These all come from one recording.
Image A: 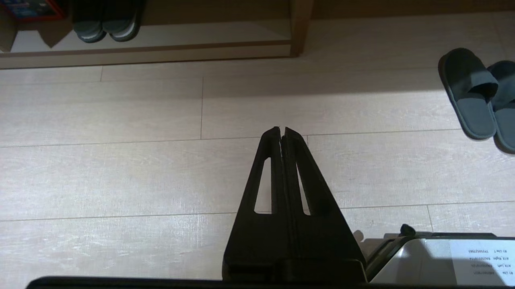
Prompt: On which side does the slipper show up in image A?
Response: Right.

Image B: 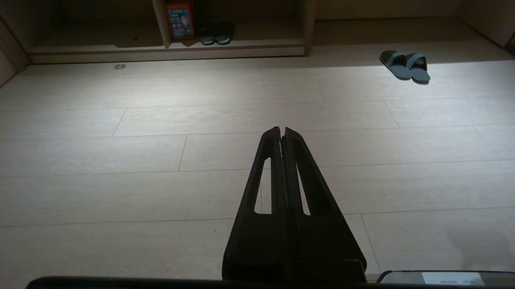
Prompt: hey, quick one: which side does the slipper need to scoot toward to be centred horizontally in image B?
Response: Left.

